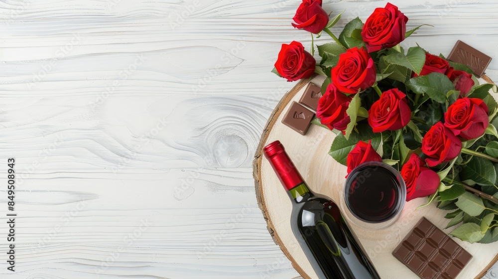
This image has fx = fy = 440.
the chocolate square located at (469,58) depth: 59.3cm.
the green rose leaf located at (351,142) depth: 48.6cm.
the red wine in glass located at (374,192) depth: 47.2cm.
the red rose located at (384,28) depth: 46.4cm.
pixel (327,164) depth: 53.2cm.
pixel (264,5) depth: 66.2cm.
